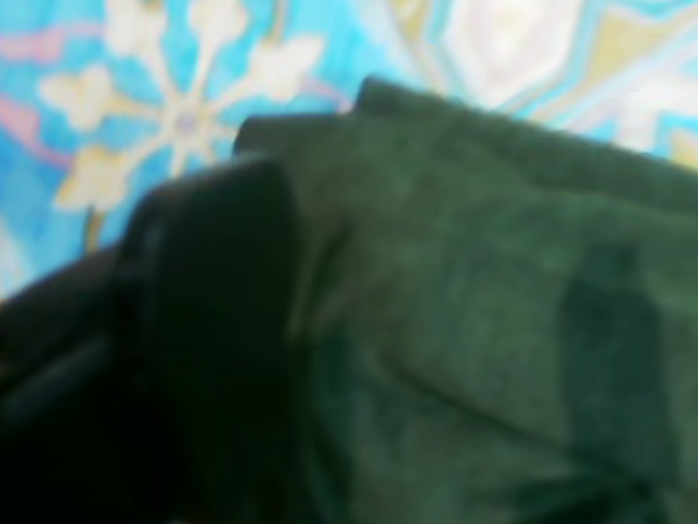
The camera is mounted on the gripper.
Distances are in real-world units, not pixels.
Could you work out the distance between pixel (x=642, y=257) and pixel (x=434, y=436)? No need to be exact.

Around 0.05 m, point to point.

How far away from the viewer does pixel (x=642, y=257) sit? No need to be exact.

About 0.16 m.

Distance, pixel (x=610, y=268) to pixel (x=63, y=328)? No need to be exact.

Somewhere around 0.11 m.

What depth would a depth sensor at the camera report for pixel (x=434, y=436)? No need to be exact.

0.16 m, roughly.

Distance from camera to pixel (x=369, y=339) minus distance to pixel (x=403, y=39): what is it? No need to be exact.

Looks like -0.03 m.

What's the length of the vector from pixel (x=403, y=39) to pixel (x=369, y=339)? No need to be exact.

Around 0.07 m, point to point.

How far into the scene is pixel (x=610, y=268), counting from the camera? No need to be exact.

0.16 m.

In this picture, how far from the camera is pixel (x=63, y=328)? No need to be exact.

0.08 m.

